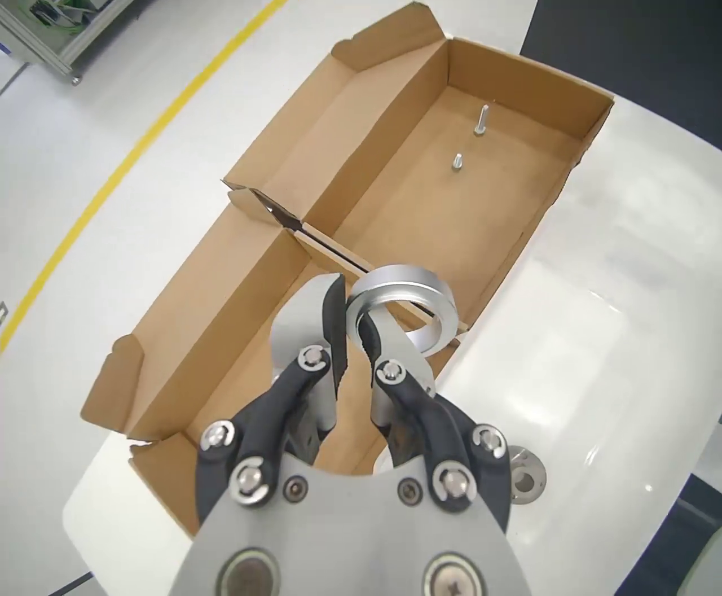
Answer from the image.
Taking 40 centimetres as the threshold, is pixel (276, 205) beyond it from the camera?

No.

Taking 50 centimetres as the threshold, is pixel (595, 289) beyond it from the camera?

No.

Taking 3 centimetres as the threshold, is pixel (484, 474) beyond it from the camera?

Yes.

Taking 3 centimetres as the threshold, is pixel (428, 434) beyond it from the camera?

Yes.

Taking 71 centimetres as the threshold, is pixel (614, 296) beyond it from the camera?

No.

